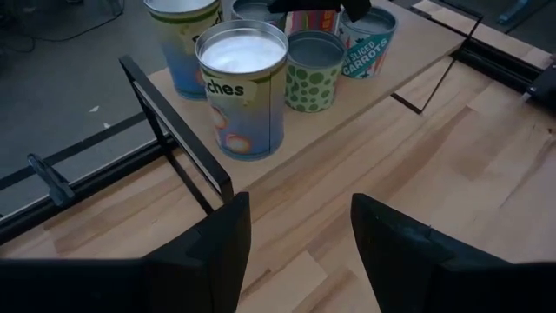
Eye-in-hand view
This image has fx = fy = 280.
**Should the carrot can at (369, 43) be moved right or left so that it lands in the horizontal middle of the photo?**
Left.

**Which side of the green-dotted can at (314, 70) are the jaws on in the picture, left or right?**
Left.

